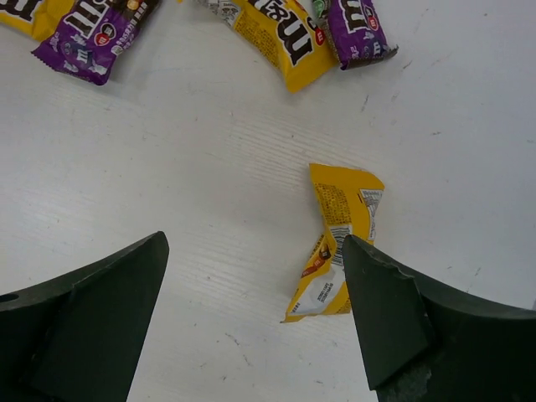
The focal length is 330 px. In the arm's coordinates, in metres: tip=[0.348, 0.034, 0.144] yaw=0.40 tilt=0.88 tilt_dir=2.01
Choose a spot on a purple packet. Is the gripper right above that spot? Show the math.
Purple packet: pixel (348, 21)
Spot straight below the gripper: (267, 224)
Offset right in the image ≈ 0.059 m
Offset up in the image ≈ 0.150 m
Image right, in the arm's axes = (cos(yaw), sin(yaw)) = (cos(0.40), sin(0.40)) = (0.921, 0.389)
Image up, in the arm's axes = (-sin(yaw), cos(yaw)) = (-0.389, 0.921)
Move = offset right × image right + offset up × image up = 0.059 × (0.921, 0.389) + 0.150 × (-0.389, 0.921) = (-0.004, 0.161) m
Goal = tip + move = (0.348, 0.034) + (-0.004, 0.161) = (0.344, 0.195) m
Distance to move = √((-0.004)² + 0.161²) = 0.161 m
Lined up (within 0.02 m)? 0.161 ≥ 0.02, so no
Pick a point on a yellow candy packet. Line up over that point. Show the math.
Yellow candy packet: pixel (36, 17)
Spot straight below the gripper: (267, 224)
Offset right in the image ≈ -0.186 m
Offset up in the image ≈ 0.167 m
Image right, in the arm's axes = (cos(yaw), sin(yaw)) = (cos(0.40), sin(0.40)) = (0.921, 0.389)
Image up, in the arm's axes = (-sin(yaw), cos(yaw)) = (-0.389, 0.921)
Move = offset right × image right + offset up × image up = -0.186 × (0.921, 0.389) + 0.167 × (-0.389, 0.921) = (-0.236, 0.081) m
Goal = tip + move = (0.348, 0.034) + (-0.236, 0.081) = (0.112, 0.115) m
Distance to move = √((-0.236)² + 0.081²) = 0.250 m
Lined up before the move (within 0.02 m)? 0.250 ≥ 0.02, so no
